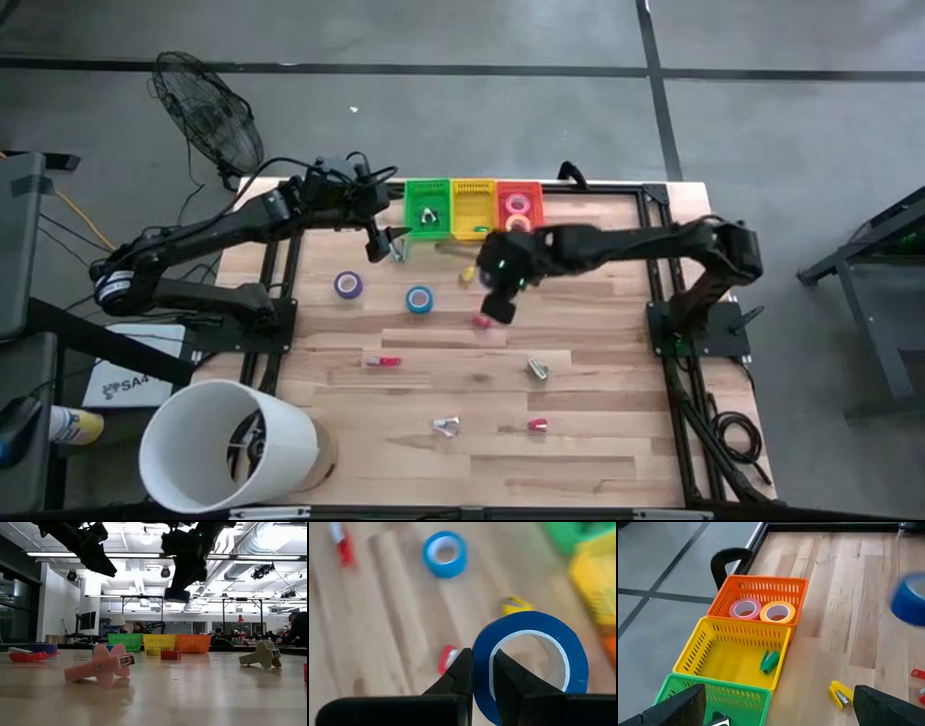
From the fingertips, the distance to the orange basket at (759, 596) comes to 382 millimetres.
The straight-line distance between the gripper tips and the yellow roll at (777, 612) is 343 millimetres.
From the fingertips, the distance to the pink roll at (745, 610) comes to 363 millimetres.
